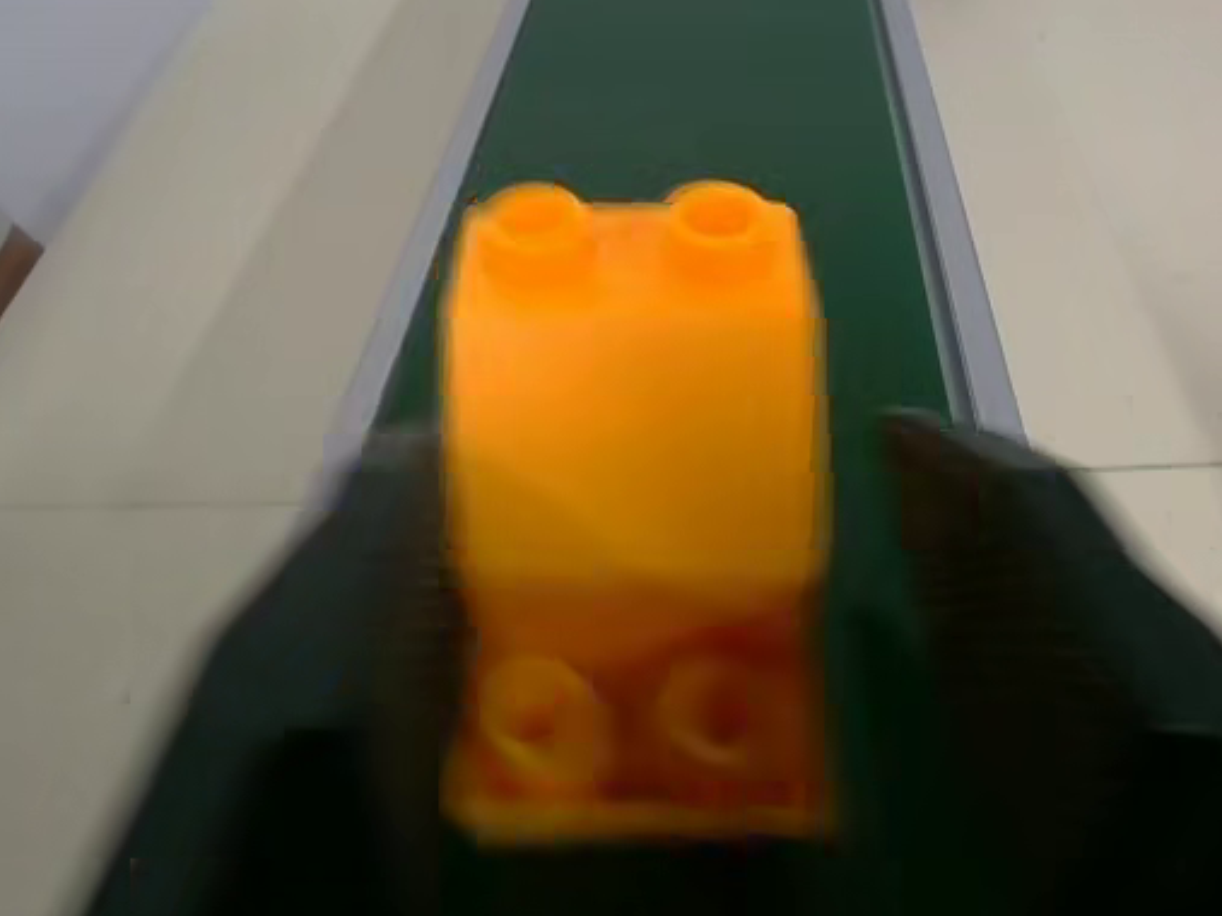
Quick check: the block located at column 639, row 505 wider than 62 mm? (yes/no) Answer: no
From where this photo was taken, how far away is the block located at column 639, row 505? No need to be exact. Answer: ~9 cm
